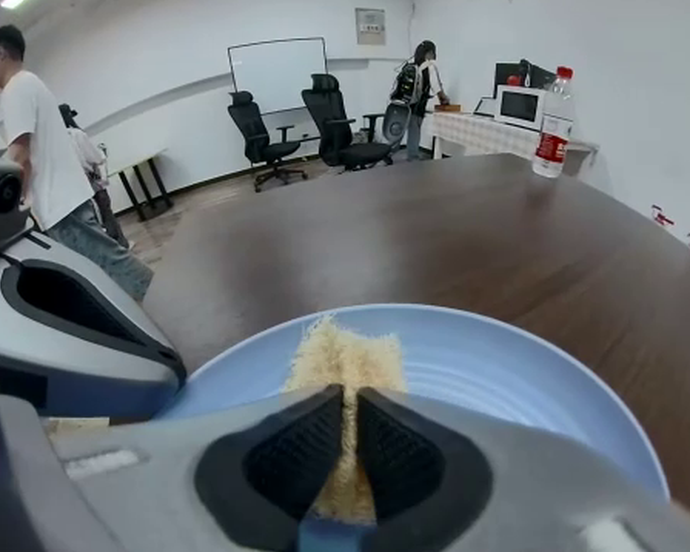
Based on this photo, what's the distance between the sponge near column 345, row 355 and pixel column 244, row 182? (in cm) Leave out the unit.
368
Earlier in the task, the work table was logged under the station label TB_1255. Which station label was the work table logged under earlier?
The work table was logged under the station label TB_1255.
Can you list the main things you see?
Plate, tan fibrous pad, bottle, table, office chairs, whiteboard, microwave, people.
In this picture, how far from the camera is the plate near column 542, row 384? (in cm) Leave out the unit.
9
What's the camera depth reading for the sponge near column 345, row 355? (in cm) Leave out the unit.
12
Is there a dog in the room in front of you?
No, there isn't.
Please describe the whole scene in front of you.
My gripper jaws are at a tan, fibrous pad over a blue plate on a dark brown table, with a clear bottle with a red cap farther back. Behind the table are two black office chairs, a whiteboard and a cloth-covered table with a microwave on it. A few people are standing around the room.
